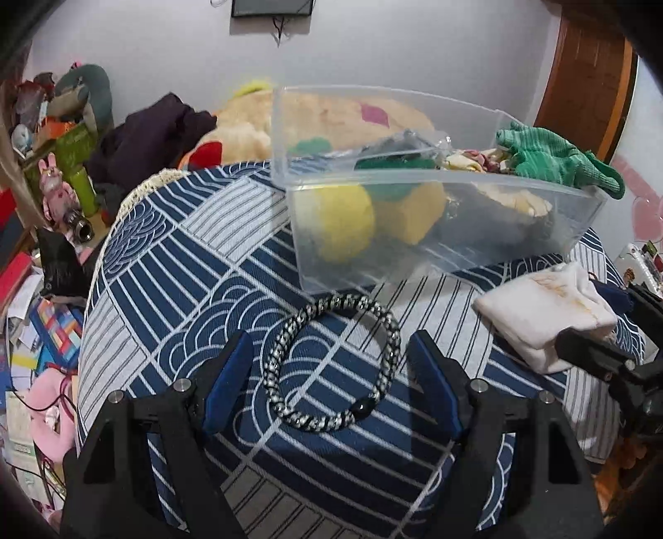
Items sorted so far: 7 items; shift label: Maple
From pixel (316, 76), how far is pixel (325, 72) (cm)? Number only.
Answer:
5.8
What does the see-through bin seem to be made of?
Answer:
It seems to be made of clear plastic.
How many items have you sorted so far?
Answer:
7 items
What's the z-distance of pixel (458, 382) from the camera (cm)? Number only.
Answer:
7.5
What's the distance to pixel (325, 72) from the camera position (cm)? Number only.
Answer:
110.5
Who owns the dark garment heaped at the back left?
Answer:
Can't tell from the photo.
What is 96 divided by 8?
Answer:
96 divided by 8 is 12.
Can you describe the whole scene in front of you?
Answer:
I'm looking at a round surface covered with a navy and white patterned cloth, with a braided ring between my gripper's jaws. Behind it is a clear bin holding various items, with a folded white cloth off to the right. The room around it is cluttered on the left, and there's a brown door at the back right.
